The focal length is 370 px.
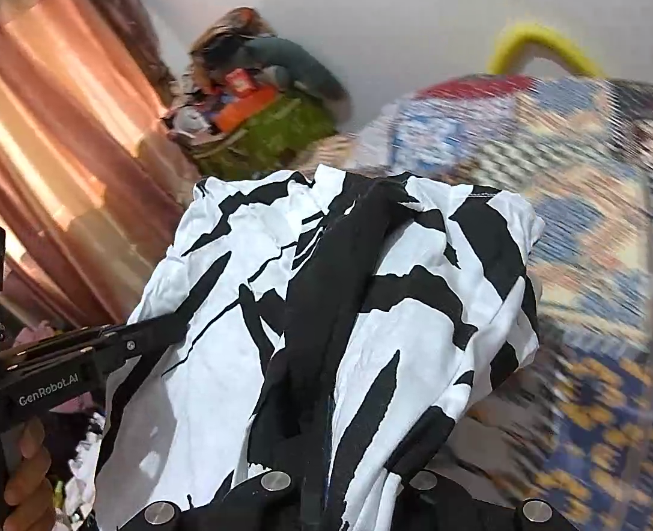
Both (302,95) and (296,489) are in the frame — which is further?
(302,95)

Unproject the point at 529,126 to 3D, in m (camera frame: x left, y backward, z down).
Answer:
(-0.315, -0.498, -0.232)

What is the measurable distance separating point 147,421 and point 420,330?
16.6cm

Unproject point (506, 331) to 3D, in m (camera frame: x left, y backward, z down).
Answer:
(-0.055, -0.103, 0.019)

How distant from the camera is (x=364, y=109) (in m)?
1.629

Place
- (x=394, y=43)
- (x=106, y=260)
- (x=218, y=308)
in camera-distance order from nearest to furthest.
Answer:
(x=218, y=308)
(x=394, y=43)
(x=106, y=260)

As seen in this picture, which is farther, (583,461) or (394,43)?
(394,43)

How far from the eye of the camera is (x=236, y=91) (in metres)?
1.447

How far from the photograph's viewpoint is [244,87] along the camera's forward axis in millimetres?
1440

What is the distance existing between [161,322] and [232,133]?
4.812ft

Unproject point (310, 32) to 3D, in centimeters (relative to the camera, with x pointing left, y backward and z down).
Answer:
(7.9, -143.3, -105.4)

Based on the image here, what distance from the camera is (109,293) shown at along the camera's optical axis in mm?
1469

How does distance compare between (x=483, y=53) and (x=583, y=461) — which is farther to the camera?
(x=483, y=53)

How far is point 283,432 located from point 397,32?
154.5cm

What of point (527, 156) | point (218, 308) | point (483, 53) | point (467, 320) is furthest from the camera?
point (483, 53)

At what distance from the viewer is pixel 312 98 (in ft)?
5.326

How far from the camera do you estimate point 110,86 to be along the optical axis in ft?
5.012

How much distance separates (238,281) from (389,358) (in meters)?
0.129

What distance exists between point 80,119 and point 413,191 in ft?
6.097

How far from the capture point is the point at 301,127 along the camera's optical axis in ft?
5.240

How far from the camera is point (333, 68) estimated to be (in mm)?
1532

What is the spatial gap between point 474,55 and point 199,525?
151.9 cm

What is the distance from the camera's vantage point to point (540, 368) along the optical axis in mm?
193
